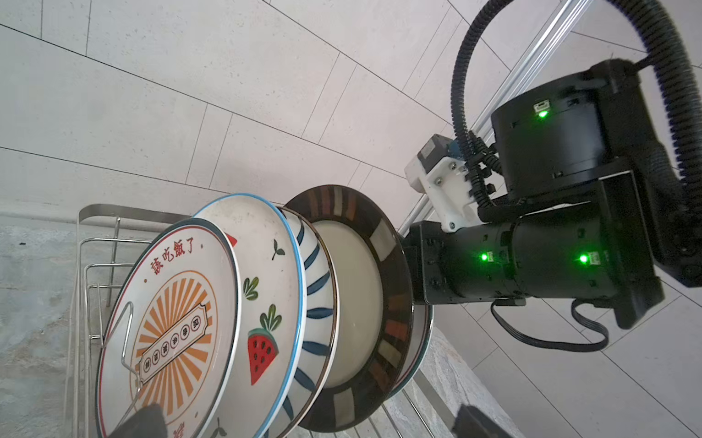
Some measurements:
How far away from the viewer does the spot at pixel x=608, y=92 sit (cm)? 20.1 cm, roughly.
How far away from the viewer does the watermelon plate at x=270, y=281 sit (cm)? 22.8 cm, roughly.
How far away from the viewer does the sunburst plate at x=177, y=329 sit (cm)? 22.2 cm, roughly.
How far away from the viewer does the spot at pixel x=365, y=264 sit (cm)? 28.6 cm, roughly.
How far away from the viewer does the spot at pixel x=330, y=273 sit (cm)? 23.3 cm, roughly.
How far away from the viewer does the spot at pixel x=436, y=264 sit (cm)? 27.2 cm, roughly.
